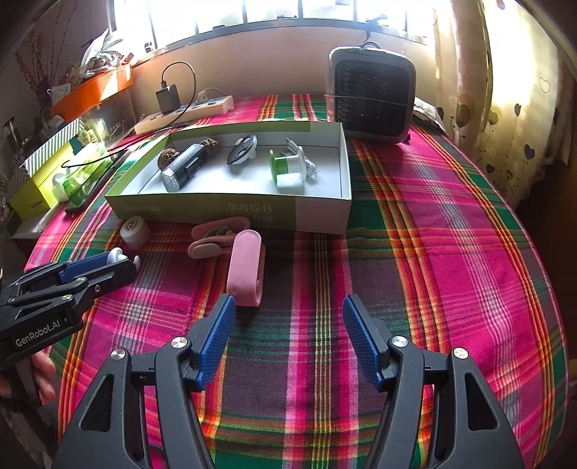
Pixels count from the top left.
**Question:** What's the distance from my viewpoint to pixel (146,332)?
**Answer:** About 0.123 m

**Question:** What's the distance from my viewpoint to pixel (170,292)?
**Answer:** About 0.143 m

**Question:** What's the distance from my viewpoint to pixel (409,338)?
**Answer:** About 0.112 m

